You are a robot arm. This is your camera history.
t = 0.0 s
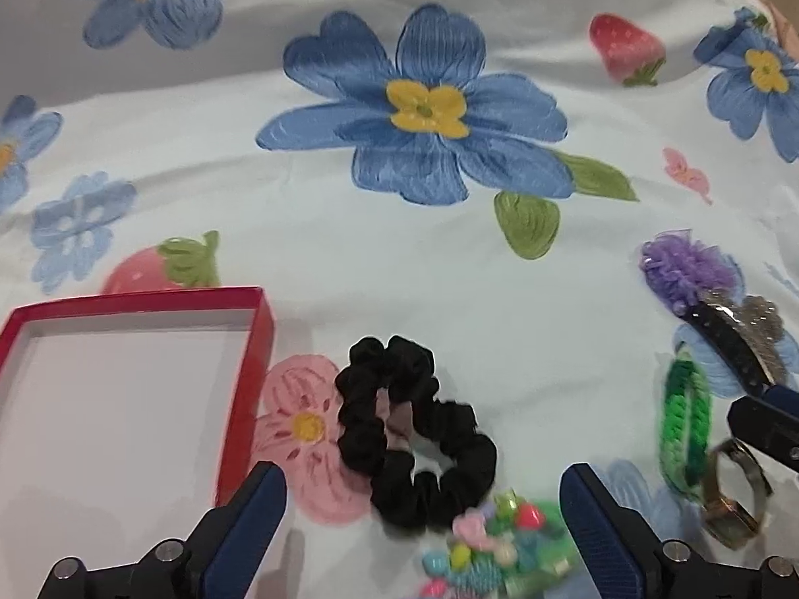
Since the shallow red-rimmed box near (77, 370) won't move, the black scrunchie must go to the left in the image to meet it.
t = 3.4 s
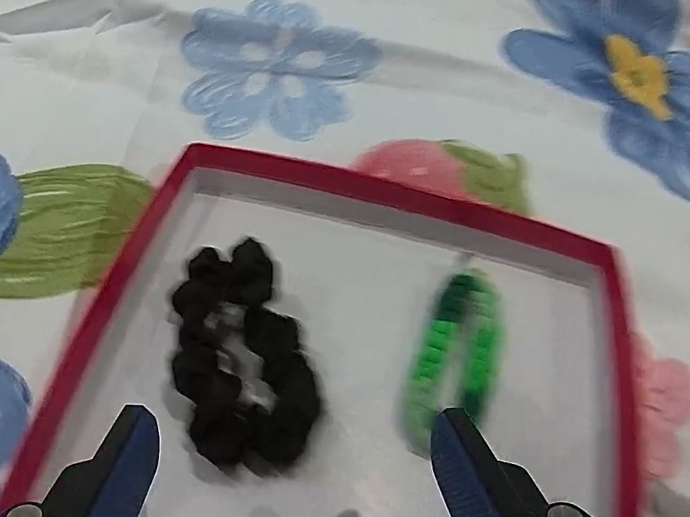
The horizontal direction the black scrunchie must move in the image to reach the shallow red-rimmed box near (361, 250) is right.
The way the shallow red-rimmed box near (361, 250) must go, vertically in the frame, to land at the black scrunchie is down.
